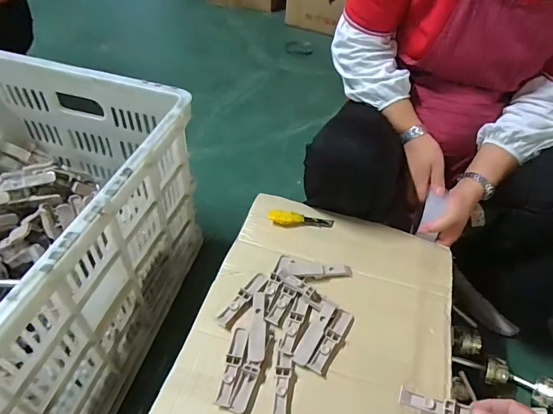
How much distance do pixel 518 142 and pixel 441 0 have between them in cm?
26.1

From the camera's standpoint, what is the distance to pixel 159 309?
795 mm

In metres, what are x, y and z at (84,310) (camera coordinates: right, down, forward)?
(-0.262, 0.143, 0.538)

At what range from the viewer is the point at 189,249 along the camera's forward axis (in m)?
0.89

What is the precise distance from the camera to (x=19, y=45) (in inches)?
44.69

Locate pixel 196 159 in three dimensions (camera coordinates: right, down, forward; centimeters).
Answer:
(-22.9, -13.5, 112.4)

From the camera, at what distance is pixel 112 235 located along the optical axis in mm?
566

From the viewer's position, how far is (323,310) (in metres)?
0.51

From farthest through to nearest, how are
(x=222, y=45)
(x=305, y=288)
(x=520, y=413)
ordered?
(x=222, y=45), (x=305, y=288), (x=520, y=413)

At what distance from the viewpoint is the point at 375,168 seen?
68.1cm

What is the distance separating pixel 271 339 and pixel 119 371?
0.37 m

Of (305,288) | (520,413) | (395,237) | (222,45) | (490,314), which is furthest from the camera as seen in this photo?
(222,45)

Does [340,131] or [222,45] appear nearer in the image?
[340,131]

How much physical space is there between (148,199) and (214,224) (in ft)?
1.27

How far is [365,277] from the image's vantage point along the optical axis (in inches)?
22.52

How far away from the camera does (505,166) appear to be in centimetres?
63.1

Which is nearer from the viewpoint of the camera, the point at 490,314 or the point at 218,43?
the point at 490,314

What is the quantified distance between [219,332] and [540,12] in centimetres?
64.3

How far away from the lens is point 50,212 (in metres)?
0.70

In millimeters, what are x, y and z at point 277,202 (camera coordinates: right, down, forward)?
(2, -7, 663)

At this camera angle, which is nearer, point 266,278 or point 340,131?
point 266,278

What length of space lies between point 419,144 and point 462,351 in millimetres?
431

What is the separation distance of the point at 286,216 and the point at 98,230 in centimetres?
27.9
